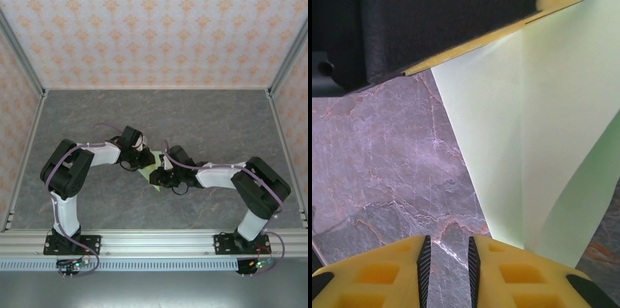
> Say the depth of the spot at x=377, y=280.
Roughly 6.9 cm
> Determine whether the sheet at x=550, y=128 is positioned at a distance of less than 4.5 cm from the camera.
No
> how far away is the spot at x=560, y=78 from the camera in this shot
Roughly 8.6 cm
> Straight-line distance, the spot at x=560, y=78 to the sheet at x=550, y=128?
Roughly 1.7 cm
